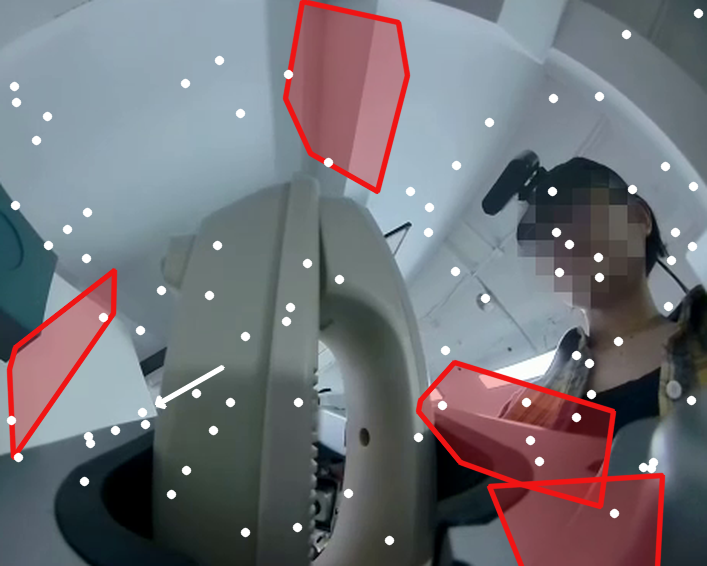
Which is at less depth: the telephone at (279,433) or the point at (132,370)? telephone at (279,433)
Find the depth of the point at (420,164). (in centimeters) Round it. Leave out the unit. 90
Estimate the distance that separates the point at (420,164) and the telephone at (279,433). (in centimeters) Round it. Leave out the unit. 104
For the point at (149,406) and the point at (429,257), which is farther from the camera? point at (429,257)
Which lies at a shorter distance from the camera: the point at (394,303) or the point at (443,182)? point at (394,303)
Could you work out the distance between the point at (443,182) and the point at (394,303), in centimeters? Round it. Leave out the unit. 134
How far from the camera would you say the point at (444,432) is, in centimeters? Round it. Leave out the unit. 8
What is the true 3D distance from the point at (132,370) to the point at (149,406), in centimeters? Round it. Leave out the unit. 9
